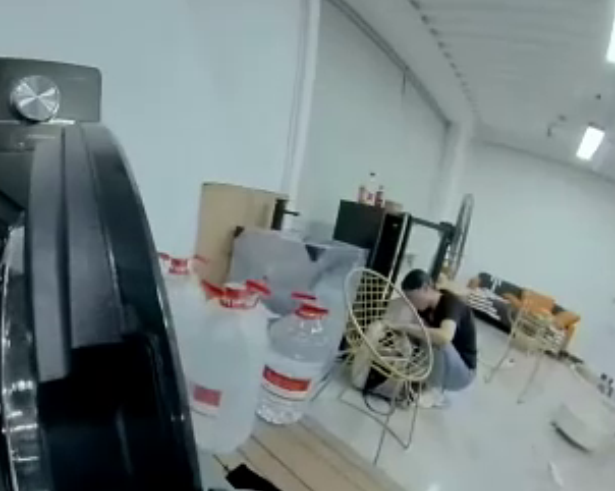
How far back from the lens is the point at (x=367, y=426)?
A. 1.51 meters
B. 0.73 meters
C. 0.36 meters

A

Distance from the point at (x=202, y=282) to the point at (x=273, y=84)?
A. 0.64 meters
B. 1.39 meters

B

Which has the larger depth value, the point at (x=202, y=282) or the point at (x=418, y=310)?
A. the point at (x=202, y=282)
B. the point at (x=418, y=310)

B

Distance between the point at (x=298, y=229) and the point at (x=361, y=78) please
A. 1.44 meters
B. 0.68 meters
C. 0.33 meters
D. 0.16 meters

A

